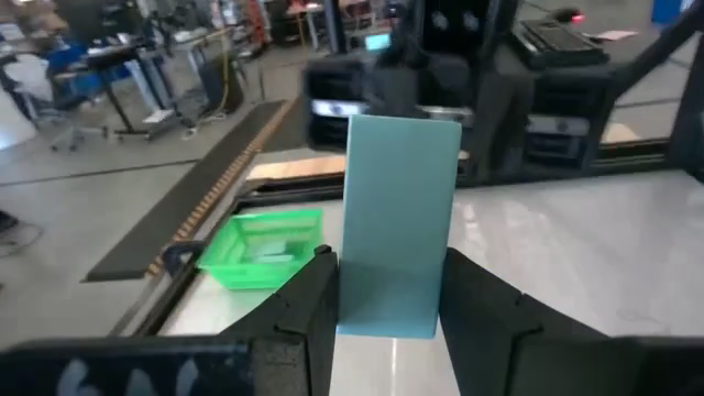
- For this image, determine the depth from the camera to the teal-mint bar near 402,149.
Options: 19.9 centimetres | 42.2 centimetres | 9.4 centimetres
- 9.4 centimetres
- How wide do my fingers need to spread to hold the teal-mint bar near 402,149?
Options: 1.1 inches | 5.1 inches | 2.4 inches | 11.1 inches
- 1.1 inches
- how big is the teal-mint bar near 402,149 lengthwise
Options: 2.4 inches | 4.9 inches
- 2.4 inches
